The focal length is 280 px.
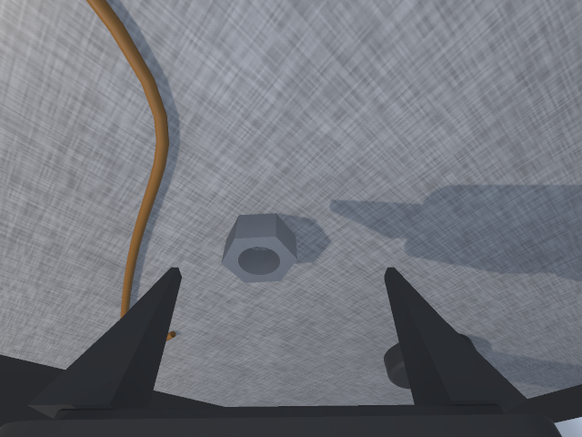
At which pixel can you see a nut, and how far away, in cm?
(260, 260), 17.9 cm

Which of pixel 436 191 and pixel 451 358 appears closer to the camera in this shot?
pixel 451 358

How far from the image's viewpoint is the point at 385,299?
22.6cm

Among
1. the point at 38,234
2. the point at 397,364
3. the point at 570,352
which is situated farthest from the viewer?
the point at 570,352

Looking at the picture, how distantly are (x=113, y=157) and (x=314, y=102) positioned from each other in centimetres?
10.3

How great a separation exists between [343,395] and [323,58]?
39.2 centimetres

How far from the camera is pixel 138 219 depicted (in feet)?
0.520

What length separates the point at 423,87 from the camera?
0.123m

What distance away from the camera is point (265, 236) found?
0.493ft

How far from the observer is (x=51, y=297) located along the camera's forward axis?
0.211 metres

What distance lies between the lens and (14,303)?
214mm

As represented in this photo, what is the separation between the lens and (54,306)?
218 mm

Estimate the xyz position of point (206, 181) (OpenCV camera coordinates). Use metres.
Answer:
(-0.045, -0.020, 0.150)

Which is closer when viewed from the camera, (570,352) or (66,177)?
(66,177)

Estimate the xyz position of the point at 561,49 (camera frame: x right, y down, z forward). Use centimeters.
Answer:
(11.2, -7.0, 11.5)

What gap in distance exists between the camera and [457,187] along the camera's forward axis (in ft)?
0.517

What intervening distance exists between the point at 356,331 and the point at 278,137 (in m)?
0.201

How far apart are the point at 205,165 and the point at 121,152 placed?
40mm
